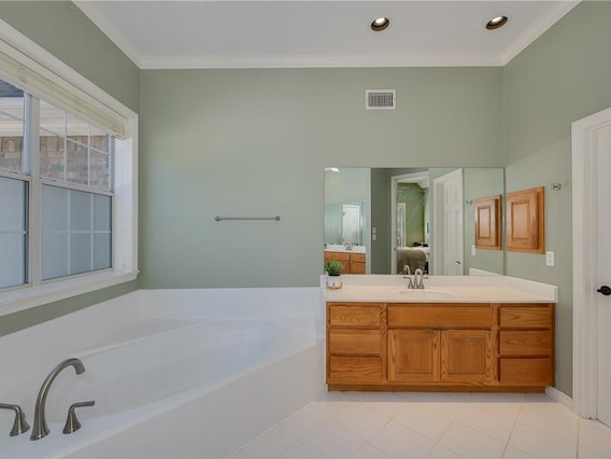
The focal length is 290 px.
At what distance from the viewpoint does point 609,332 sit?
1.89 metres

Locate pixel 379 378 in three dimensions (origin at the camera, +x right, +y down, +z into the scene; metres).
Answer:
(0.54, 1.10, 2.15)

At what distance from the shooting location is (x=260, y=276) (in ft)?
8.78

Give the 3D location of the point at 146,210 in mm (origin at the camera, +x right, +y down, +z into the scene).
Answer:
(-1461, -173, 2607)

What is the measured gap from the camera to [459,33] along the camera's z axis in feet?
7.73

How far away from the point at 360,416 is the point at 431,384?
2.01 feet

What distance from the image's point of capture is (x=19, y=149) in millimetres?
1712

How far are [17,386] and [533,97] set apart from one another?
154 inches

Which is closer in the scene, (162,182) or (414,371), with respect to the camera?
(414,371)

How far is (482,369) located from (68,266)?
122 inches

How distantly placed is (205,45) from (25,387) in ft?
8.65

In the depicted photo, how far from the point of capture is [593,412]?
1938 mm

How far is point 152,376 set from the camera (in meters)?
2.03

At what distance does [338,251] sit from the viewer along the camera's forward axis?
8.83 feet

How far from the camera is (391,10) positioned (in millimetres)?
2077

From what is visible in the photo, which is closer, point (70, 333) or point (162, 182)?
point (70, 333)

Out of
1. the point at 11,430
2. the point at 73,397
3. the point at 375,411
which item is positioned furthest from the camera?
the point at 375,411

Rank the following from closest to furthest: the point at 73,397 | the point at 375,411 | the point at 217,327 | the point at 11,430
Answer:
1. the point at 11,430
2. the point at 73,397
3. the point at 375,411
4. the point at 217,327

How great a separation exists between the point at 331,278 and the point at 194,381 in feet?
4.50

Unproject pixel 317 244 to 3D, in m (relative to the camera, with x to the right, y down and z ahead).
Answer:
(0.11, 0.13, 2.69)

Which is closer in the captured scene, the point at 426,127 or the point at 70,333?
the point at 70,333

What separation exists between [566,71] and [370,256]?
1.93 meters

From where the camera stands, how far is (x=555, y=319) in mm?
2172
